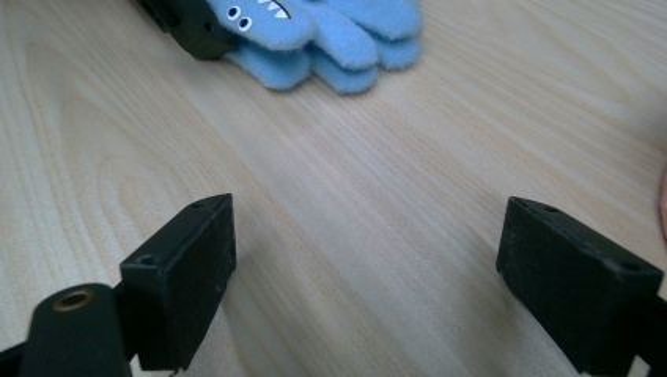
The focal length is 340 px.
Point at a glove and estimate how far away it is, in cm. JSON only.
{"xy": [329, 38], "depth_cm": 12.8}
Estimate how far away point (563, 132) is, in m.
0.126
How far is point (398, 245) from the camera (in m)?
0.105
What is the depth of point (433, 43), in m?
0.150
